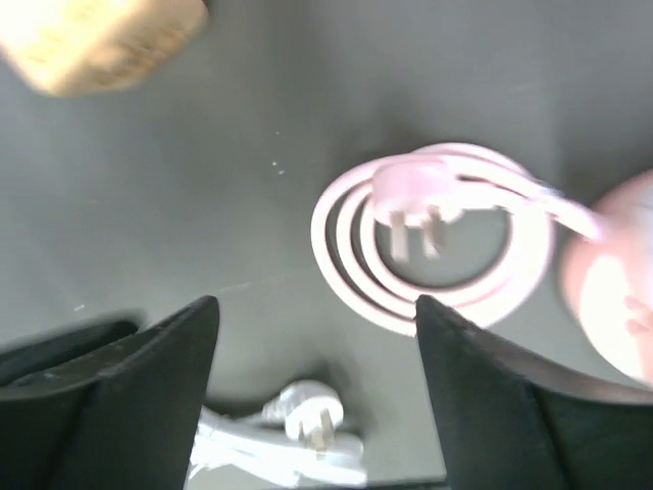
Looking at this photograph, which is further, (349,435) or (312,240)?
(349,435)

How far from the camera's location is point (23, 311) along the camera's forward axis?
275mm

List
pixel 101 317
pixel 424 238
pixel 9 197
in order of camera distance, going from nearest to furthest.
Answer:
pixel 424 238 → pixel 9 197 → pixel 101 317

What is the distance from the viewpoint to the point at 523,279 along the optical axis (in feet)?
0.692

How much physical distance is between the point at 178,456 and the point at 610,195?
0.683 ft

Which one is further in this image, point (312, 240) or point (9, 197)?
point (9, 197)

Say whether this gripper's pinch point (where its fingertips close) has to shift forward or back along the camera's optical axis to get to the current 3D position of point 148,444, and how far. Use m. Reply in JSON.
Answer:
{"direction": "back", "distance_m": 0.060}

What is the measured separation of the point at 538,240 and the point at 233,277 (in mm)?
168

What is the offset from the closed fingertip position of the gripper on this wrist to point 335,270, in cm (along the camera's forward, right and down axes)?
(6.9, 0.8, -0.8)

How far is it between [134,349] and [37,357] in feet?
0.148

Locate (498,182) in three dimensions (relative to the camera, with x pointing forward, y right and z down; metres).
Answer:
(0.180, 0.078, -0.030)

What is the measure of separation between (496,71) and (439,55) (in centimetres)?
2.6

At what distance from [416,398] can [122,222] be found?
0.692 feet

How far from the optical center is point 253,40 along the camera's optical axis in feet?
0.590

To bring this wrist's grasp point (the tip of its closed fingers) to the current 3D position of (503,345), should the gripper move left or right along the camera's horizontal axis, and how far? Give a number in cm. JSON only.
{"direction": "right", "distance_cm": 4.7}

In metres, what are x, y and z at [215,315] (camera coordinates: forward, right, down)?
(0.146, -0.041, 0.025)

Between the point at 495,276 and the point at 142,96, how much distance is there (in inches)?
8.02

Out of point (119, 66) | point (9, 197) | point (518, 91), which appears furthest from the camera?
point (9, 197)

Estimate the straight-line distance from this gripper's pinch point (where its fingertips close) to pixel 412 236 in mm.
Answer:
82

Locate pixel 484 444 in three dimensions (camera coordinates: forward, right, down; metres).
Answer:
(0.088, 0.035, 0.043)

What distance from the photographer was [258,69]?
0.606 ft

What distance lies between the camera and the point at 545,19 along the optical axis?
16.1cm

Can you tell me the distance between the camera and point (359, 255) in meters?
0.217

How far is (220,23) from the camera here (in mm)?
178

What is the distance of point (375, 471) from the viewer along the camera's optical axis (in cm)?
29.3

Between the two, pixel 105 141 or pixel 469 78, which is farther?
pixel 105 141

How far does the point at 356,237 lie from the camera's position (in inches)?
8.43
